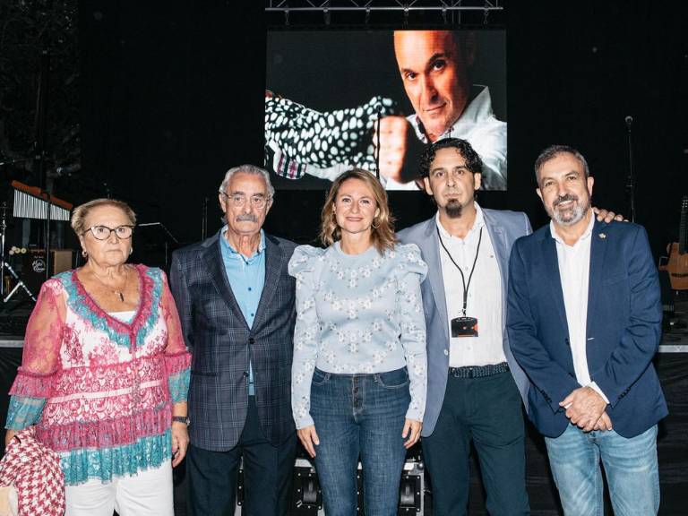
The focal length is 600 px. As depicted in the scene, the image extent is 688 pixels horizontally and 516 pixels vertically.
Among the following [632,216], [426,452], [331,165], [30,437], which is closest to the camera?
[30,437]

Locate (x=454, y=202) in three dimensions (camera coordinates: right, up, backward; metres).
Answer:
(0.45, 0.23, -2.42)

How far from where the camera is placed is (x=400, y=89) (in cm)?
793

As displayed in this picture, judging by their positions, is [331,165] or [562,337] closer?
[562,337]

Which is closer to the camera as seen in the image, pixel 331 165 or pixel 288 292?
pixel 288 292

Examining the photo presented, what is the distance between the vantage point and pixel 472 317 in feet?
7.70

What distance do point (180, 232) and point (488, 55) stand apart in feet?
16.0

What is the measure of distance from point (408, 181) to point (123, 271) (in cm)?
621

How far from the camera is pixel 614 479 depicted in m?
2.12

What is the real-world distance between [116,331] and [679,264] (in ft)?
28.2

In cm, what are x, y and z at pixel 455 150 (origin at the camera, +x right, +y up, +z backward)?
(46, 44, -246)

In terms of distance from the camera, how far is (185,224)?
28.1 feet

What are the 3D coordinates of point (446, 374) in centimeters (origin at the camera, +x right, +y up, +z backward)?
(40, -45, -231)

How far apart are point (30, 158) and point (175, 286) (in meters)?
11.2

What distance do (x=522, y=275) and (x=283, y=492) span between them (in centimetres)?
132

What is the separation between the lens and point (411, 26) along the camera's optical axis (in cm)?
784

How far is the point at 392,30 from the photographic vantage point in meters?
7.91

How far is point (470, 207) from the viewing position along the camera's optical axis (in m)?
2.47

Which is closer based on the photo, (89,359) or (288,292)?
(89,359)

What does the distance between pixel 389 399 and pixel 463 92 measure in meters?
6.41

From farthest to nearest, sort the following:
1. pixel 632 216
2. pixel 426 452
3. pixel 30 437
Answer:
1. pixel 632 216
2. pixel 426 452
3. pixel 30 437

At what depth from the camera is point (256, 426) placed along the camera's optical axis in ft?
7.88

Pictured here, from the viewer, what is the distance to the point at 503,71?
25.7 ft
